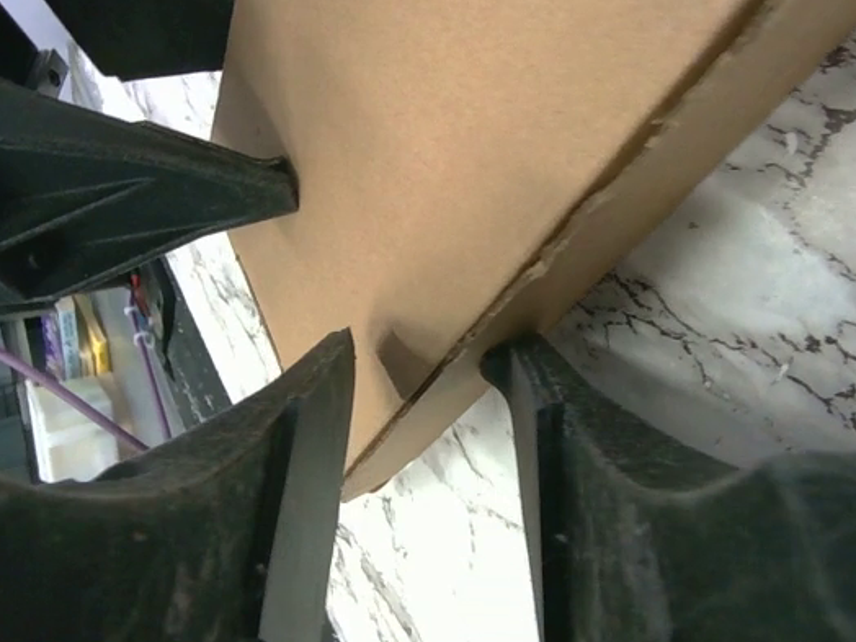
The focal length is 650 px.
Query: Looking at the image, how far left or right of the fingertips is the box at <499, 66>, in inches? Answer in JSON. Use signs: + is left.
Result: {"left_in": -0.5}
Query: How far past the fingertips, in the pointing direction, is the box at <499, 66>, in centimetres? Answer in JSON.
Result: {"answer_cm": 1.1}
